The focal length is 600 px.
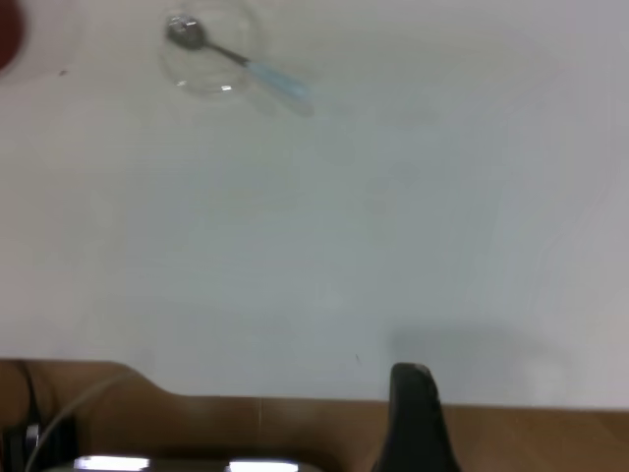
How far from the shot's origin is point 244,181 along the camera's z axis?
0.495 metres

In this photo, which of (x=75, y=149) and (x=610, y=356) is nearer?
(x=610, y=356)

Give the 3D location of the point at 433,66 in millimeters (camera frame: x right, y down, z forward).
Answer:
(103, -145, 496)

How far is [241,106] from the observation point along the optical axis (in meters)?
0.503

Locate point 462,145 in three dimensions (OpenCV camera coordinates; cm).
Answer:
(12.4, -7.8, 48.7)

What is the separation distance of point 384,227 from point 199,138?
0.564 feet

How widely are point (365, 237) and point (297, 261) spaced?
0.191ft

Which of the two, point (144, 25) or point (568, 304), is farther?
point (144, 25)

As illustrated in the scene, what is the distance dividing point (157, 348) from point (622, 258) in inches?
14.67

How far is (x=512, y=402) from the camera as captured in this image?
18.15 inches

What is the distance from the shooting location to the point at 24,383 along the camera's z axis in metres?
0.483

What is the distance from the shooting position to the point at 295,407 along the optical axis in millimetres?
469

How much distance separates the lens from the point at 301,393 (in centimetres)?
47.1

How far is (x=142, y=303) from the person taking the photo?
48.8cm

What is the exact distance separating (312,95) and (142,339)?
0.244 metres

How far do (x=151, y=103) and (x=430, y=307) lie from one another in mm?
286

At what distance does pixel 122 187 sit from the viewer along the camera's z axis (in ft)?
1.643

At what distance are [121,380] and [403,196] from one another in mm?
271

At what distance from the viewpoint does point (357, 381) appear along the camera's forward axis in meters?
0.469

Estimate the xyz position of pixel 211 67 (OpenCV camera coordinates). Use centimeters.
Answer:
(-8.2, -14.7, 50.8)
